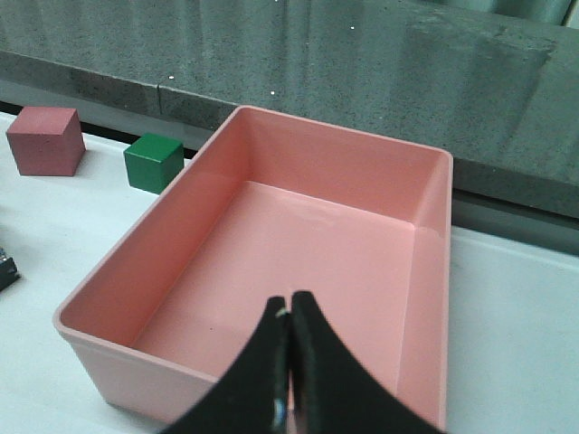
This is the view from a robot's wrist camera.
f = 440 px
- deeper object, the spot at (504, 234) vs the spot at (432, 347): spot at (504, 234)
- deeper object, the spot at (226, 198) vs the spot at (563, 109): spot at (563, 109)
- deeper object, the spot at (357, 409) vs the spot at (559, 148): spot at (559, 148)
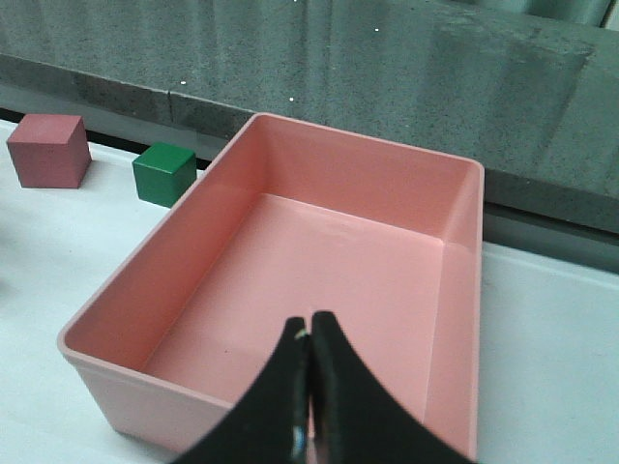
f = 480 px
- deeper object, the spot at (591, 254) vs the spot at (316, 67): spot at (316, 67)
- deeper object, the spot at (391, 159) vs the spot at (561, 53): spot at (561, 53)
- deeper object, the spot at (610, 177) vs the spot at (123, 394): spot at (610, 177)
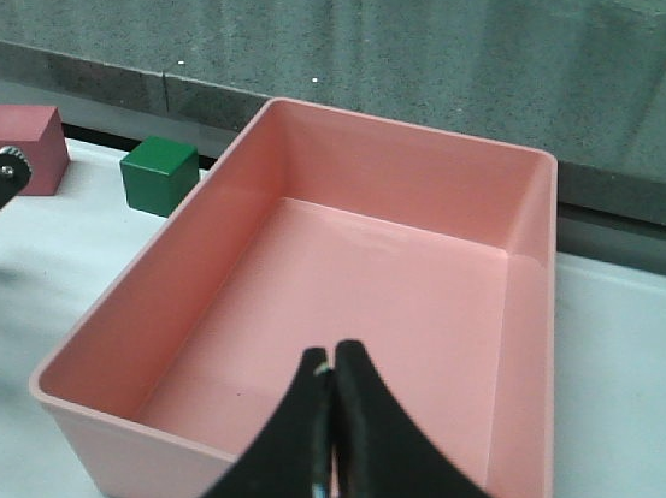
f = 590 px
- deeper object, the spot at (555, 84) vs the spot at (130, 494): spot at (555, 84)
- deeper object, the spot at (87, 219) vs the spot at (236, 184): spot at (87, 219)
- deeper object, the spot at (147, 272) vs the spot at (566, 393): spot at (566, 393)
